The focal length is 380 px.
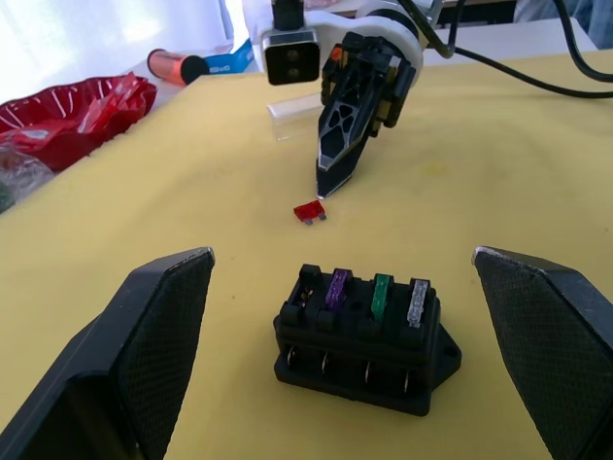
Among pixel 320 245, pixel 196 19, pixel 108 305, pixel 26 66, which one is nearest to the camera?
pixel 108 305

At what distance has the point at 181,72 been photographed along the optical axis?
0.588m

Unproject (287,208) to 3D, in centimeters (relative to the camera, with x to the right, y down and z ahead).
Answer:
(-1.4, -1.5, 27.1)

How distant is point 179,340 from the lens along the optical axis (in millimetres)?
78

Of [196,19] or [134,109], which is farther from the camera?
[196,19]

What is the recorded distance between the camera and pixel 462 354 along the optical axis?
0.535ft

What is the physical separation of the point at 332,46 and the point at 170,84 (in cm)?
43.1

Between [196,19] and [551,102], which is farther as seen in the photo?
[196,19]

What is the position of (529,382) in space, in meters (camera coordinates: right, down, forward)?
(0.045, 0.031, 0.077)

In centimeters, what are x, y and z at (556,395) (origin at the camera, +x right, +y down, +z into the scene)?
(4.6, 3.0, 7.0)

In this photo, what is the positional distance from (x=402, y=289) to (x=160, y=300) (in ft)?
0.368

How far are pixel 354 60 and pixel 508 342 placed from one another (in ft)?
0.742

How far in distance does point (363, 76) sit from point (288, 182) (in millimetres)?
94

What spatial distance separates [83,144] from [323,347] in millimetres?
396

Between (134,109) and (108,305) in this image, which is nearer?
(108,305)

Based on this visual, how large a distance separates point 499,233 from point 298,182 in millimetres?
145

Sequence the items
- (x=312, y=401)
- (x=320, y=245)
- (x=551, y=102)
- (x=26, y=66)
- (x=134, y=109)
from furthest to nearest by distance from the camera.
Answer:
1. (x=26, y=66)
2. (x=134, y=109)
3. (x=551, y=102)
4. (x=320, y=245)
5. (x=312, y=401)

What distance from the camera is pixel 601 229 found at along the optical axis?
206 millimetres

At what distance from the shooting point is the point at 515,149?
28.4 centimetres

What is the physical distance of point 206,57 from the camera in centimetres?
60.8

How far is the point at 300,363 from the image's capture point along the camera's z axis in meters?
0.167

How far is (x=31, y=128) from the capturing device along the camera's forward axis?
50.6 cm

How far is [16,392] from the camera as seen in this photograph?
0.608 feet
